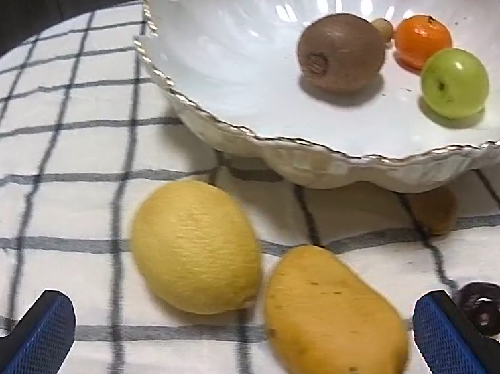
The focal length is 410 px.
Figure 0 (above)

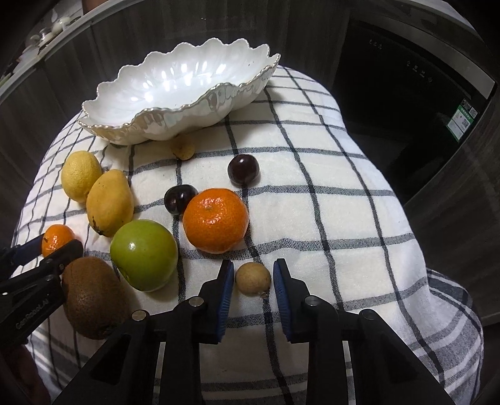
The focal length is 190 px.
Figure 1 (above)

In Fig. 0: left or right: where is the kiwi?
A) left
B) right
B) right
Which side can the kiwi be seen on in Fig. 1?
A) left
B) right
A) left
